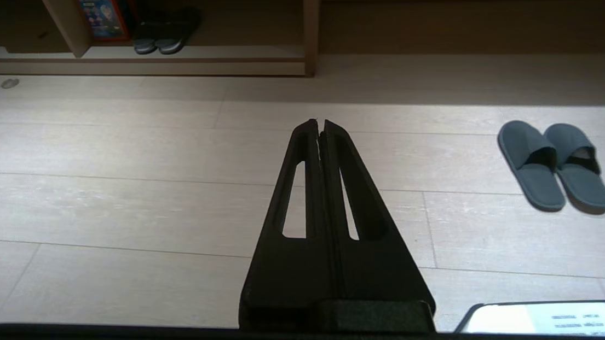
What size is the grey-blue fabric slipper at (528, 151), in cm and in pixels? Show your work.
True size ~ 25.9 cm
Opposite edges: (512, 121), (560, 209)
Size in the image = sqrt((560 - 512)**2 + (209 - 121)**2) = 100 px
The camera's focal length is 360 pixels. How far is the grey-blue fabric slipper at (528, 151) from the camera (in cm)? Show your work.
Distance from the camera = focal length * true size / size in the image = 360 * 25.9 / 100 = 93.2 cm
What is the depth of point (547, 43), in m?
1.226
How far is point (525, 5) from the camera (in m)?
1.387
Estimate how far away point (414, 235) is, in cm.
79.5
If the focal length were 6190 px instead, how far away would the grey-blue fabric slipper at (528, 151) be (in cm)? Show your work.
Distance from the camera = focal length * true size / size in the image = 6190 * 25.9 / 100 = 1603.2 cm
